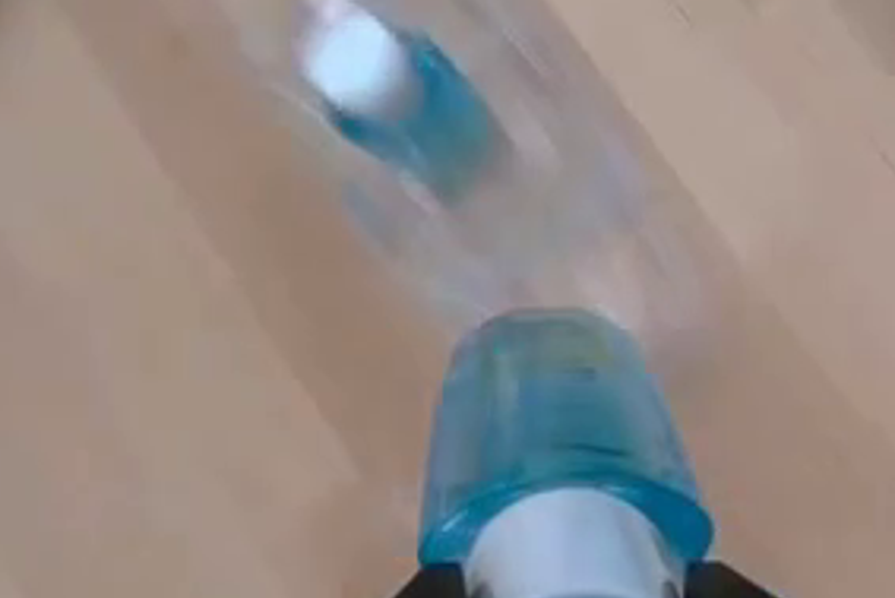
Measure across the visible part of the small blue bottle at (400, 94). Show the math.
Real span ≈ 3.5 cm
Edge pixels: (354, 141), (444, 52)
Apparent span = sqrt((444 - 354)^2 + (141 - 52)^2) = 127 px
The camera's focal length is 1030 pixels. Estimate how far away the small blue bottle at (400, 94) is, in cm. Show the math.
Distance from the camera = focal length * real span / apparent span = 1030 * 3.5 / 127 = 28.4 cm
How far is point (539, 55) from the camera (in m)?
0.33
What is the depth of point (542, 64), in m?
0.33
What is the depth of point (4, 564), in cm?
38.4
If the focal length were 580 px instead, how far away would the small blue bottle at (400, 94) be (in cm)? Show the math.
Distance from the camera = focal length * real span / apparent span = 580 * 3.5 / 127 = 16.0 cm
